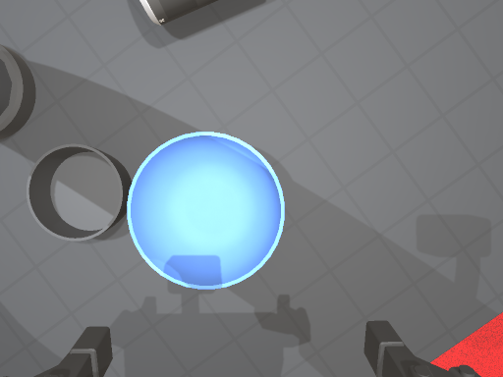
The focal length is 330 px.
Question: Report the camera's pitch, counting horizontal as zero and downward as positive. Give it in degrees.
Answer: 88

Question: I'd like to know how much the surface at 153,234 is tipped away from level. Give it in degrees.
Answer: 58

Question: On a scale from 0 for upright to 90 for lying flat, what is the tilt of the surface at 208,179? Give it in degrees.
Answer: 88

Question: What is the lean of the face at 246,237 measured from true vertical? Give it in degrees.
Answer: 50

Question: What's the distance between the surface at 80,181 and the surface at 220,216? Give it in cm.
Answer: 13

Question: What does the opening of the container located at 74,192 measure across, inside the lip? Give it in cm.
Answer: 8

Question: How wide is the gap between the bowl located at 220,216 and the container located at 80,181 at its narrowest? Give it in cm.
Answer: 1

